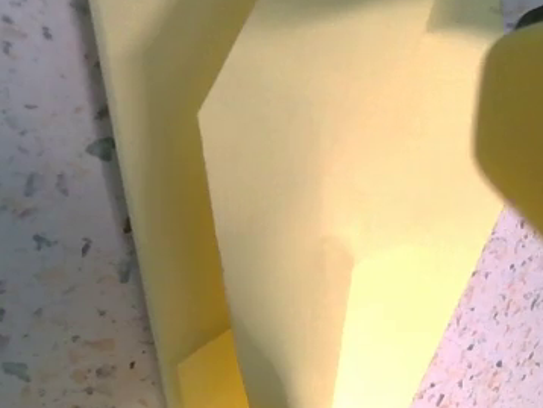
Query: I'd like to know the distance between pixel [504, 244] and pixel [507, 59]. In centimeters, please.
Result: 8.3
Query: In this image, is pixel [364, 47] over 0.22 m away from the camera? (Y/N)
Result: N
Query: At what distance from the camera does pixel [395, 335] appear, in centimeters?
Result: 12.5
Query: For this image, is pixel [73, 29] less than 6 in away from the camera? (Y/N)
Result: Y
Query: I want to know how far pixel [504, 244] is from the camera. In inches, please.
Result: 5.9
